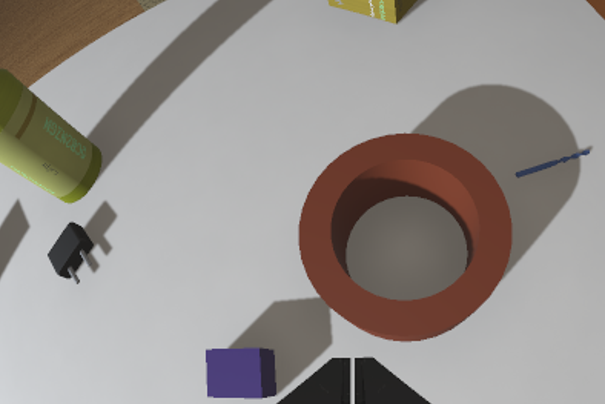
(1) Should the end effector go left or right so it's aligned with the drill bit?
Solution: Right
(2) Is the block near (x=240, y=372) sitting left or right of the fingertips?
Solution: Left
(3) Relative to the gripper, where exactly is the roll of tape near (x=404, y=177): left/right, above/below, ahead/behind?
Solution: 3.1 cm to the right, 4.0 cm up and 14.1 cm forward
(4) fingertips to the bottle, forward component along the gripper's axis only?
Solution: ~13.2 cm
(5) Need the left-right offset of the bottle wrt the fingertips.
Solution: 25.4 cm to the left
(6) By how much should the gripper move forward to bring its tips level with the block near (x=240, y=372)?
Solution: ~9.8 cm
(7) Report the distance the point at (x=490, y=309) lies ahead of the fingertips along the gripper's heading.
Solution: ~11.8 cm
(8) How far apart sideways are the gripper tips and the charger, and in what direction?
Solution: 22.9 cm to the left
